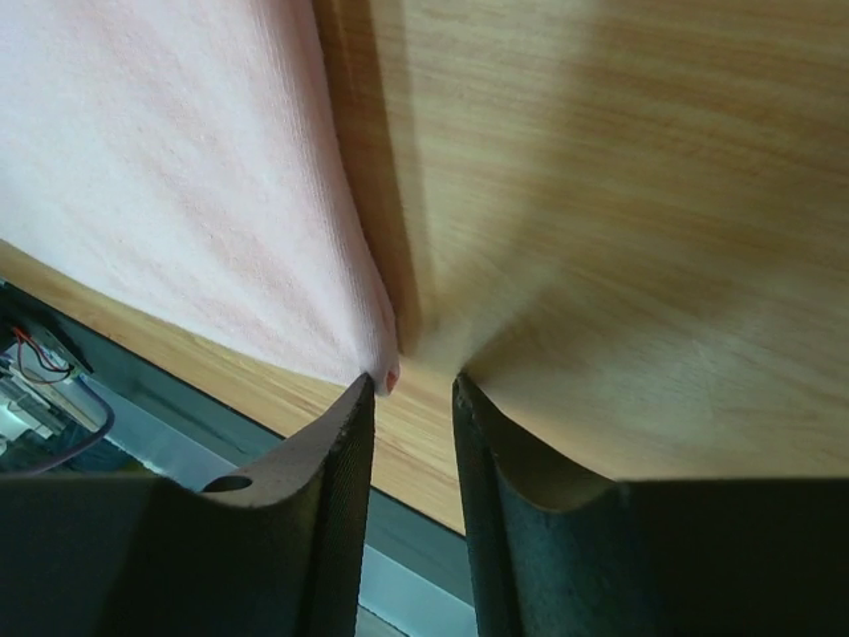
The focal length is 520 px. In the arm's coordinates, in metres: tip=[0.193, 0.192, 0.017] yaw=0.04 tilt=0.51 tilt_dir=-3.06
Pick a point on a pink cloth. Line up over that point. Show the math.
Pink cloth: pixel (173, 175)
Where the gripper would land: (425, 370)
Gap right in the image ≈ -0.060 m
Gap up in the image ≈ 0.056 m
Image right, in the arm's axes = (cos(yaw), sin(yaw)) = (cos(0.04), sin(0.04)) = (0.999, 0.040)
Image up, in the arm's axes = (-sin(yaw), cos(yaw)) = (-0.040, 0.999)
Move = gap right × image right + gap up × image up = -0.060 × (0.999, 0.040) + 0.056 × (-0.040, 0.999) = (-0.062, 0.054) m
Goal = tip + move = (0.193, 0.192) + (-0.062, 0.054) = (0.131, 0.246) m
Length of the move = √((-0.062)² + 0.054²) = 0.082 m
Lined up before moving (within 0.02 m)? 0.082 ≥ 0.02, so no
